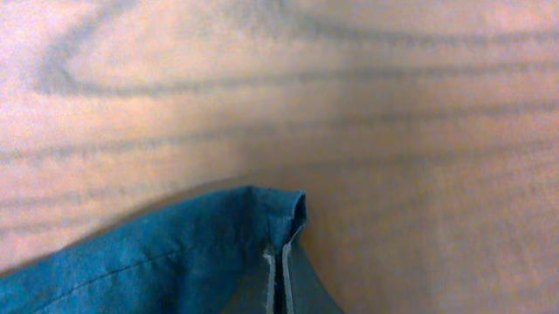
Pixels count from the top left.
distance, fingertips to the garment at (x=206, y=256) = 2.7 centimeters
